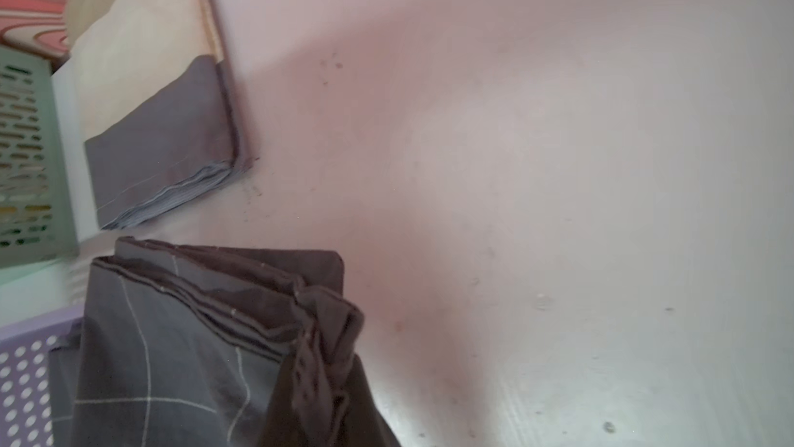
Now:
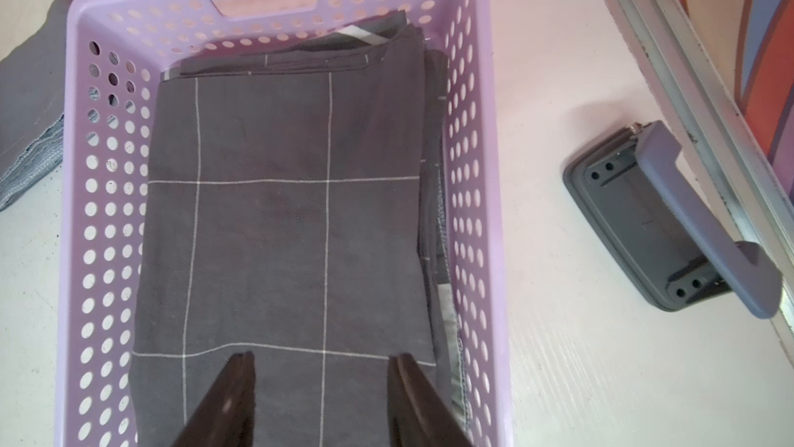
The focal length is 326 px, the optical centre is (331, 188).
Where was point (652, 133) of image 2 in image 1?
out of view
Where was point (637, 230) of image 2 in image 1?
out of view
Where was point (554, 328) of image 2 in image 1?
out of view
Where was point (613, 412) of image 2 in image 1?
out of view
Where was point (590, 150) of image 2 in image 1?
out of view
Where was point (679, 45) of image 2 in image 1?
out of view
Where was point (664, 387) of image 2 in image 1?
out of view
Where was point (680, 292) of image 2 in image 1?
out of view
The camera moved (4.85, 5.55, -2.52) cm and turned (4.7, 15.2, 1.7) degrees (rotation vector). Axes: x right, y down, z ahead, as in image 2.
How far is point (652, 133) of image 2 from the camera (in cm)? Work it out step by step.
Match in image 1: out of view, so can't triangulate
Depth by eye ≈ 18.7 cm
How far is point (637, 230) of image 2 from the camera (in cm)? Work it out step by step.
Match in image 1: out of view, so can't triangulate
Depth by eye ≈ 20.9 cm
